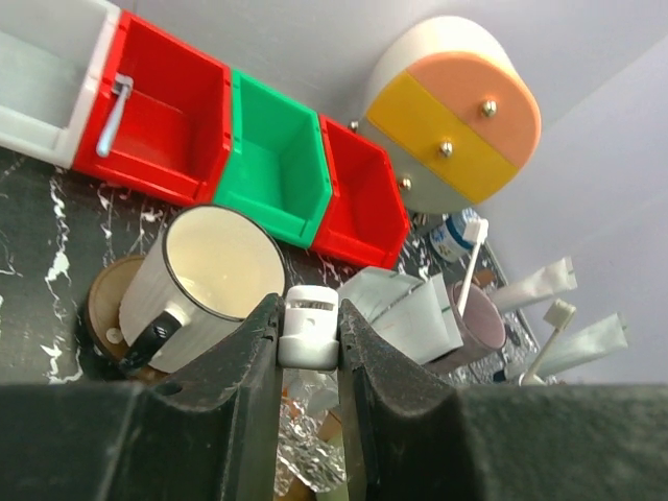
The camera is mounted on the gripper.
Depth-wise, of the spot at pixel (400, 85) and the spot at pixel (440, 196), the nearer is the spot at pixel (400, 85).
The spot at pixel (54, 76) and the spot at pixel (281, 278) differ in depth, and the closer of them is the spot at pixel (281, 278).
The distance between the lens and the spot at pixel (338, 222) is 0.602 meters.
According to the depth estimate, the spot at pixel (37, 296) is 0.314 meters from the camera.
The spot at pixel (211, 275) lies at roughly 0.300 meters from the camera.
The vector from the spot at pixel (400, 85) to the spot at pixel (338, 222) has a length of 0.192 meters.
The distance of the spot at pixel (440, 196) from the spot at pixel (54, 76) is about 0.508 meters.
